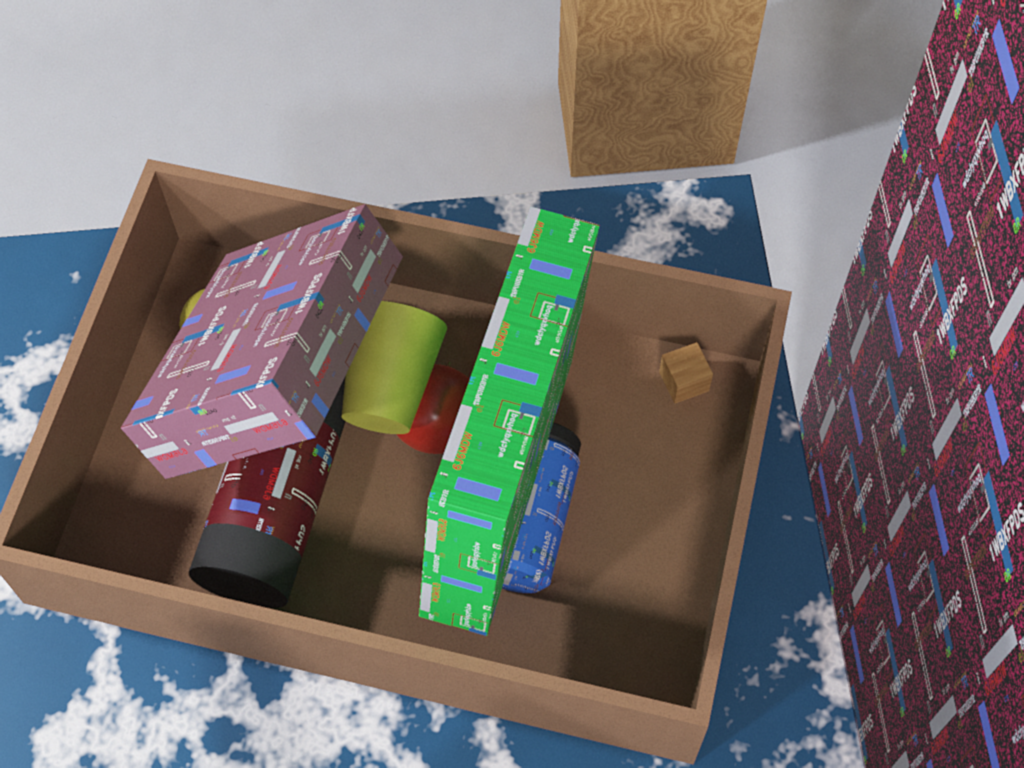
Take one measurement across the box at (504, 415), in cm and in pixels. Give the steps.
True size ≈ 34.1 cm
Opposite edges: (440, 622), (566, 216)
Size in pixels = √((566 − 440)² + (622 − 216)²) = 425 px
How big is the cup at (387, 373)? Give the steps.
True size ≈ 11.3 cm
Opposite edges: (368, 429), (412, 307)
Size in pixels = √((412 − 368)² + (429 − 307)²) = 130 px
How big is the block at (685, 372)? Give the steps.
True size ≈ 4.7 cm
Opposite edges: (677, 349), (694, 396)
Size in pixels = √((694 − 677)² + (396 − 349)²) = 50 px
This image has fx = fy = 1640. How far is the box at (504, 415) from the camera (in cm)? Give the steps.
Depth = focal length × true size / size in pixels = 1640 × 34.1 / 425 = 131.6 cm
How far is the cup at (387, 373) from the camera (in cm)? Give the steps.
Depth = focal length × true size / size in pixels = 1640 × 11.3 / 130 = 142.6 cm
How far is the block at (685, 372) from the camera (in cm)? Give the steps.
Depth = focal length × true size / size in pixels = 1640 × 4.7 / 50 = 154.2 cm
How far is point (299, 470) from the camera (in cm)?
140.9
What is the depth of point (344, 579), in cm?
144.7
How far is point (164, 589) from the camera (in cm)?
132.0
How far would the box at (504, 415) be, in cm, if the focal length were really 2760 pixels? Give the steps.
Depth = focal length × true size / size in pixels = 2760 × 34.1 / 425 = 221.4 cm
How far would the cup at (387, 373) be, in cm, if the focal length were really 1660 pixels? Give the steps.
Depth = focal length × true size / size in pixels = 1660 × 11.3 / 130 = 144.3 cm
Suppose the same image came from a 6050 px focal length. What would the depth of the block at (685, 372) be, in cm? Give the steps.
Depth = focal length × true size / size in pixels = 6050 × 4.7 / 50 = 568.7 cm
